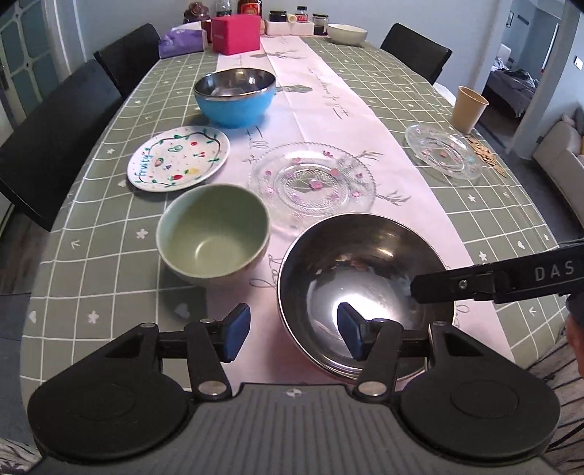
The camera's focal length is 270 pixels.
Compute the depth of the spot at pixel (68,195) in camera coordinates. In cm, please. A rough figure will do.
It's roughly 30 centimetres from the lens.
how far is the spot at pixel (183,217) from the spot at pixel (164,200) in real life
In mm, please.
Approximately 87 millimetres.
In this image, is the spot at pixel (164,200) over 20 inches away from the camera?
No.
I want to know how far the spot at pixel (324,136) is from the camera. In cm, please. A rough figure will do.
It's 40 centimetres away.
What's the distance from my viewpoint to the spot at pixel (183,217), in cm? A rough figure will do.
Its depth is about 24 centimetres.
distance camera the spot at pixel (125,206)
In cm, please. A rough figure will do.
Maybe 29 centimetres.
